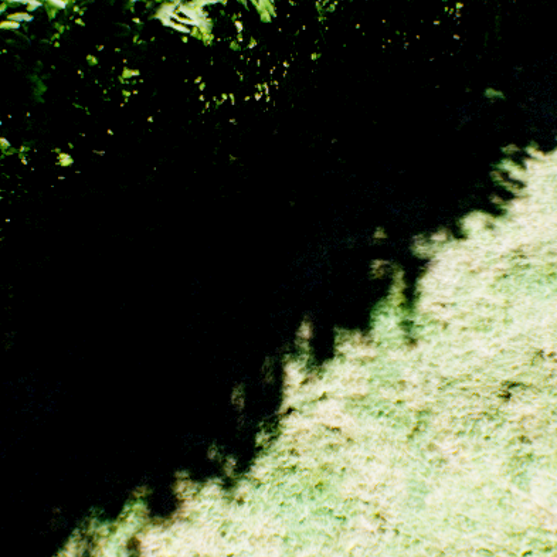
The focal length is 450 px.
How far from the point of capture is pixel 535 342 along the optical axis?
11.6ft

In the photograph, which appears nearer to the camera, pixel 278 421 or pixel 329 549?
pixel 329 549

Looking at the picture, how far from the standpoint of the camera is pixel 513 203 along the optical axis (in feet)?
14.5

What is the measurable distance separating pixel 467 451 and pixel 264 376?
151 centimetres

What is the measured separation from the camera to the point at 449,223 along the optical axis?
4.30 m

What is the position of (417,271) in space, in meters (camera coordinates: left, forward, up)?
(-1.22, 3.95, 0.08)

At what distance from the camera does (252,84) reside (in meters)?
4.01

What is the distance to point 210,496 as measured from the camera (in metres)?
3.09

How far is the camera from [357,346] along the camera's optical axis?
3.72 metres

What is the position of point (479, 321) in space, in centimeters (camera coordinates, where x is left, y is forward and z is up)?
(-163, 368, -32)

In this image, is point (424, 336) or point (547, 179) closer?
point (424, 336)

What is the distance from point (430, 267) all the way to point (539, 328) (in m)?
0.95

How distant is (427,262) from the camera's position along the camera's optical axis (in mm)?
3989

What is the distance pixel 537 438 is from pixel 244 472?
2.01 metres

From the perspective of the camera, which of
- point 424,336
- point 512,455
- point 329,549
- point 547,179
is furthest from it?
point 547,179

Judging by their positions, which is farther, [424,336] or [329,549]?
[424,336]

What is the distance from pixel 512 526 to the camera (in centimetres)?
293

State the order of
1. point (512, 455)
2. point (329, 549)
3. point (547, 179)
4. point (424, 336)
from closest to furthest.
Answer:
point (329, 549), point (512, 455), point (424, 336), point (547, 179)

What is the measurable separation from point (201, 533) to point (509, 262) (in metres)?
3.16

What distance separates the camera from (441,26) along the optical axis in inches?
202

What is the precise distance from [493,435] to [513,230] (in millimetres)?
1939

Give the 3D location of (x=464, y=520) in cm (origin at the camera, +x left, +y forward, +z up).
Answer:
(-116, 297, -148)

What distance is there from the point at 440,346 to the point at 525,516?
1.19 metres
